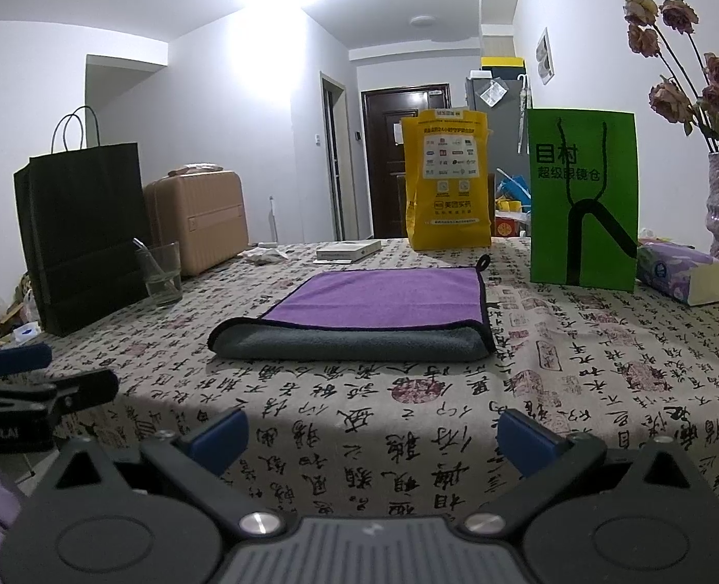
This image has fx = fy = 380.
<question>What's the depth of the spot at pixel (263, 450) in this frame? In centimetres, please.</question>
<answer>approximately 28.6 cm</answer>
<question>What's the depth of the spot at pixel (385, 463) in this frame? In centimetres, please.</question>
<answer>approximately 25.5 cm</answer>
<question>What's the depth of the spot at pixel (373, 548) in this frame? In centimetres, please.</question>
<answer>approximately 4.8 cm</answer>
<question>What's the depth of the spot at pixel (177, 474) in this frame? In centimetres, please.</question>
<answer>approximately 6.6 cm</answer>
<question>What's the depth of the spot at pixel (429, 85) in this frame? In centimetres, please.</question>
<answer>approximately 445.0 cm</answer>
